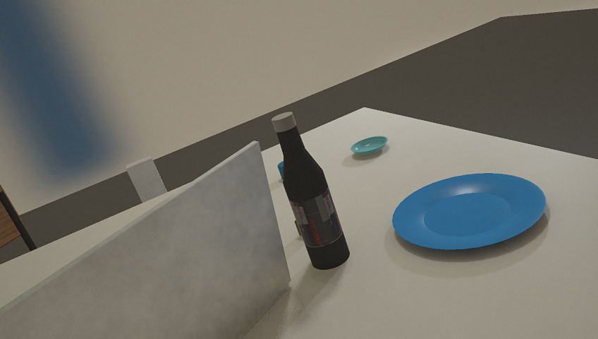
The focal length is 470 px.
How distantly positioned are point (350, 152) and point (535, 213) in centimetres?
52.3

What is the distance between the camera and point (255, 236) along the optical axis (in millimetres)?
597

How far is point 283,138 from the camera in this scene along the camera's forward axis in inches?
24.86

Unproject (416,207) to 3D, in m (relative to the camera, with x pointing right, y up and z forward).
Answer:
(0.187, -0.060, 0.749)

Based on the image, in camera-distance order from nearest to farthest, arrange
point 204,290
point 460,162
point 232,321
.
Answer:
point 204,290
point 232,321
point 460,162

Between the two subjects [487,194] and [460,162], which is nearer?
[487,194]

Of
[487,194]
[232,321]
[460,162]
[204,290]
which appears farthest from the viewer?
[460,162]

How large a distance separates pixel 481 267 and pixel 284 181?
0.278m

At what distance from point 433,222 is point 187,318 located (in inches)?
15.07

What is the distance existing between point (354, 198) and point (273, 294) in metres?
0.291

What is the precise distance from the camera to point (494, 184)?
2.414 ft

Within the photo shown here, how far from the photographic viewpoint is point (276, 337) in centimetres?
58.6

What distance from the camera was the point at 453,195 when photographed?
2.484 ft

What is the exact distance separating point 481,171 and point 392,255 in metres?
0.259

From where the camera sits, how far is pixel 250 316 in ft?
2.003

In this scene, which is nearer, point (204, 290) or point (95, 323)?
point (95, 323)

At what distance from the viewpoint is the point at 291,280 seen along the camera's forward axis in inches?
27.15

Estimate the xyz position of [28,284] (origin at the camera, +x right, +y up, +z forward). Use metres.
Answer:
(-0.569, -0.241, 0.989)

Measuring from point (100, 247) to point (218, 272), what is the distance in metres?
0.161

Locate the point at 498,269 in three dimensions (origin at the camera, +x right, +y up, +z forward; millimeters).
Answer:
(242, -121, 570)

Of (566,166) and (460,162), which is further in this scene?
(460,162)

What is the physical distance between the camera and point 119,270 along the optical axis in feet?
1.448

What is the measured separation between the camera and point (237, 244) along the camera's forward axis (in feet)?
1.873
